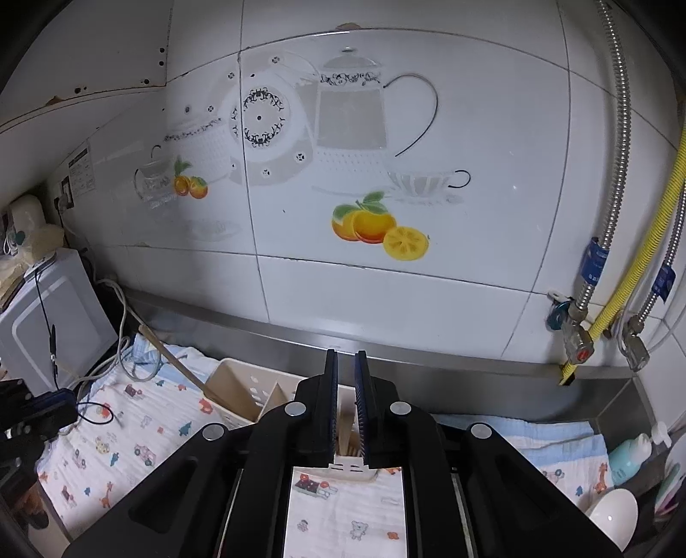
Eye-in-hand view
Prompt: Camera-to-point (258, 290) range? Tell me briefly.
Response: I'd say 344 millimeters.

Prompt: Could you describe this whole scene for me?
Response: A black two-fingered gripper reaches over a counter covered with printed cloth, where a cream plastic container sits against a metal ledge. The white tiled wall behind is decorated with pictures of a pot, cups and orange fruit. Hoses hang on the right near a turquoise bottle and a white bowl, while a pale boxy object and cables sit on the left.

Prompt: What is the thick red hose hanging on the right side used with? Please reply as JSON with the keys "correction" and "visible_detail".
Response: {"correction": "The thick hose on the right is yellow, not red.", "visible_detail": "It hangs beside braided metal hoses, but its use isn't clear from the photo."}

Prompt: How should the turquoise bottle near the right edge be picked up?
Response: Grip its body gently, keeping it upright.

